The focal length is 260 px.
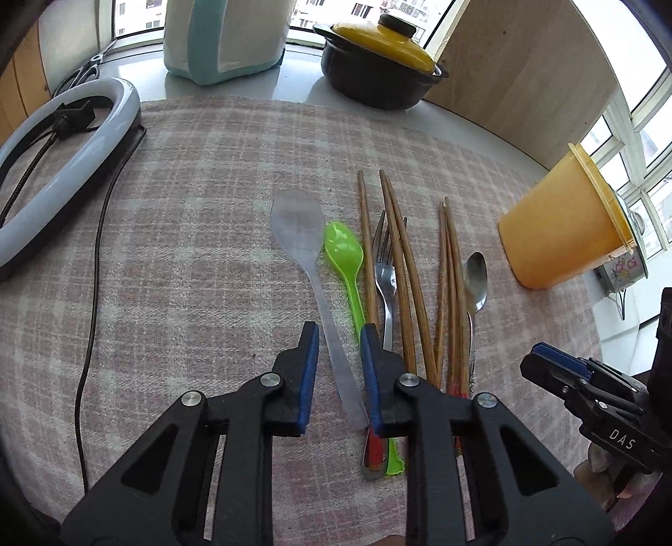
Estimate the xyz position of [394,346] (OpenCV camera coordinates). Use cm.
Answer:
(3.6, 5.2, 15.8)

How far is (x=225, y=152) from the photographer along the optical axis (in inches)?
7.09

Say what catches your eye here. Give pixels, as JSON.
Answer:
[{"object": "clear spoon", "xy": [313, 269]}]

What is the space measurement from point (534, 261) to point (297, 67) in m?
0.386

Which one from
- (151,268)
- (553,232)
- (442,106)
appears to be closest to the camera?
(151,268)

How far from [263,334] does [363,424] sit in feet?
0.258

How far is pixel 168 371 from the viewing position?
109mm

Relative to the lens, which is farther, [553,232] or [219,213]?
[553,232]

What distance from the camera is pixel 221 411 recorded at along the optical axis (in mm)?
61

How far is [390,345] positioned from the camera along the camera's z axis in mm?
152

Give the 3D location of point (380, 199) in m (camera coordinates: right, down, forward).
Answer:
(0.036, -0.055, 0.209)

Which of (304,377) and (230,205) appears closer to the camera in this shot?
(304,377)

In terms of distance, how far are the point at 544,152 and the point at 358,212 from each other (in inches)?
25.76

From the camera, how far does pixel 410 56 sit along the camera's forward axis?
0.722 feet

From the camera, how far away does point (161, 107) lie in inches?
7.12

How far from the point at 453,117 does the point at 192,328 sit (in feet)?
1.592

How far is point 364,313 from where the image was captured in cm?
16.0

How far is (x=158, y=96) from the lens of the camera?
18.8 centimetres
